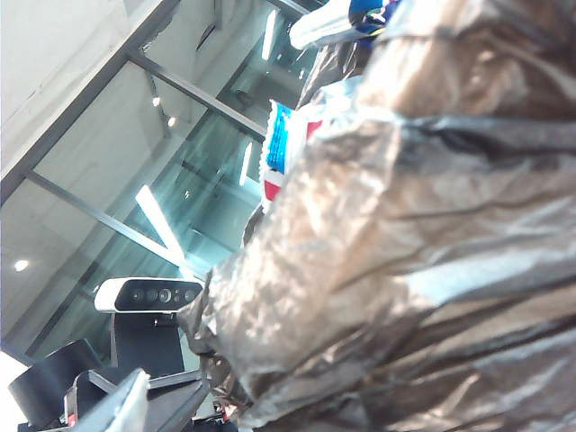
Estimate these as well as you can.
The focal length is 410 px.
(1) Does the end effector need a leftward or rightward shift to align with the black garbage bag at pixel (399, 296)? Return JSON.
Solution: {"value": "right"}
